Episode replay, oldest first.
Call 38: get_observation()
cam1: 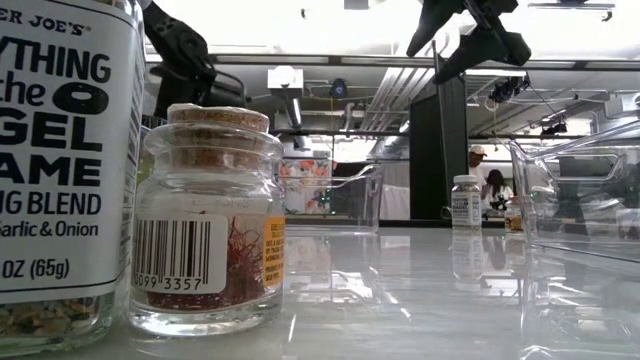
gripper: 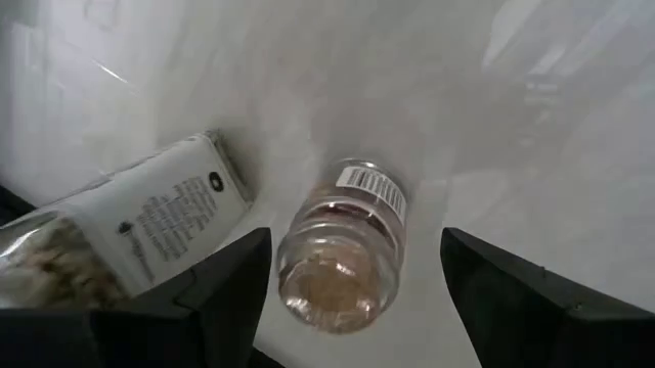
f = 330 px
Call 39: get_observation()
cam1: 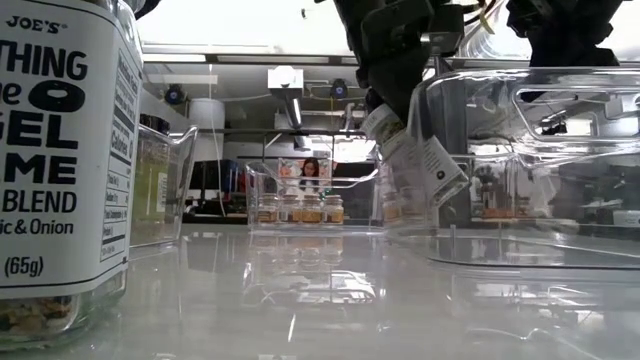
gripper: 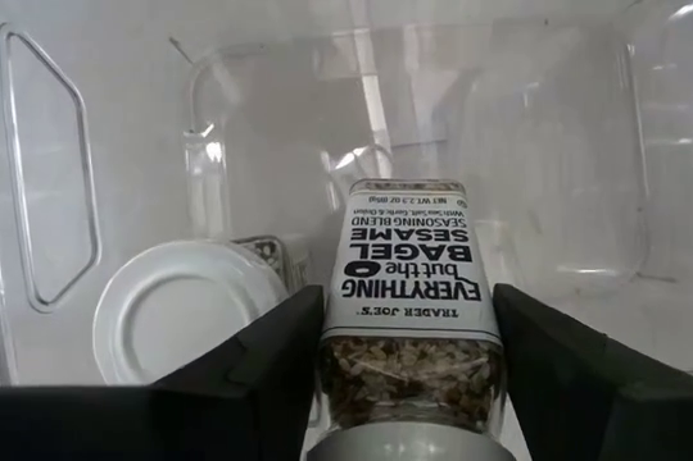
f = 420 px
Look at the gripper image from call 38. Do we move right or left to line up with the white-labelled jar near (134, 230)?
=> left
